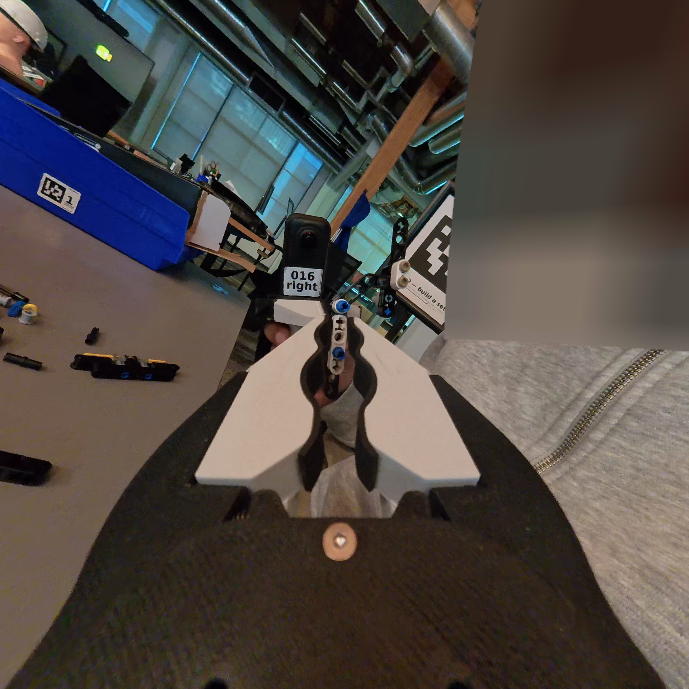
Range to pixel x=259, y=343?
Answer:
0.306 m
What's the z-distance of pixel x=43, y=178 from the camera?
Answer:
0.362 m
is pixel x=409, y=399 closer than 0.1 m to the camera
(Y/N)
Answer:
Y
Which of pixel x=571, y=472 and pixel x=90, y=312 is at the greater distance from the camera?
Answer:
Pixel x=90, y=312
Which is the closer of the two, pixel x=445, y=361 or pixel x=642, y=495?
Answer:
Pixel x=642, y=495
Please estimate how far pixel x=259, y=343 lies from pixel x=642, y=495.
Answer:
0.293 m
